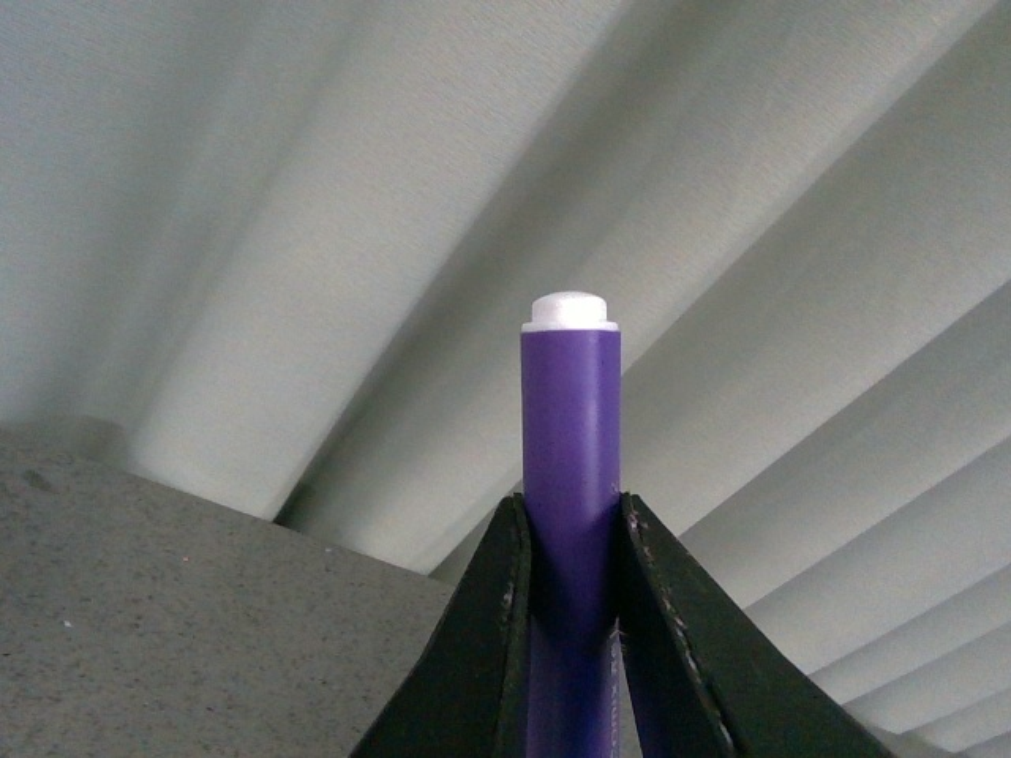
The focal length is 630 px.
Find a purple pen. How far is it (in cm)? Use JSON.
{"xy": [571, 346], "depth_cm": 8.9}
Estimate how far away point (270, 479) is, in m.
0.395
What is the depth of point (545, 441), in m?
0.090
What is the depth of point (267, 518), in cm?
42.4
